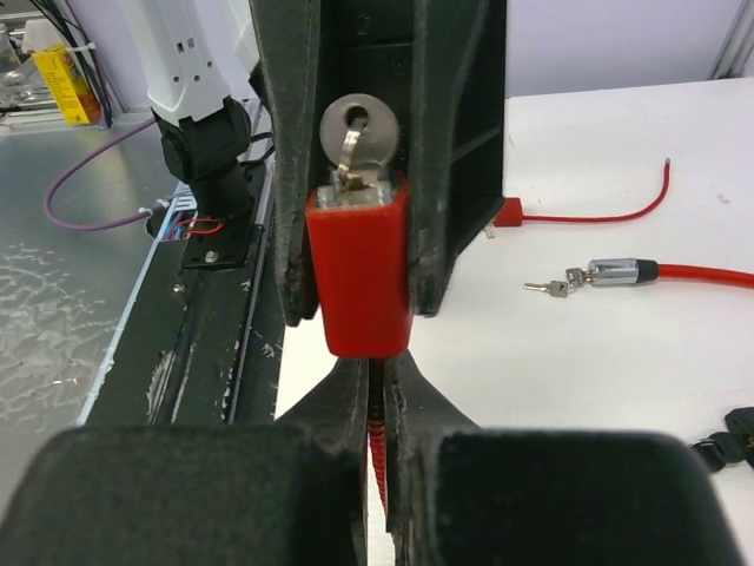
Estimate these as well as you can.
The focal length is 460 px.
The small red lock sideways from the fingers: how far in millimeters?
Answer:
Left by 3 mm.
if the hand moves 90 mm straight ahead, does it still fall short of the small key at (556, 288)
A: No
B: Yes
Answer:
B
How far must I translate sideways so my jaws align with the small key at (556, 288)?
A: right by 170 mm
B: left by 170 mm
Answer:
A
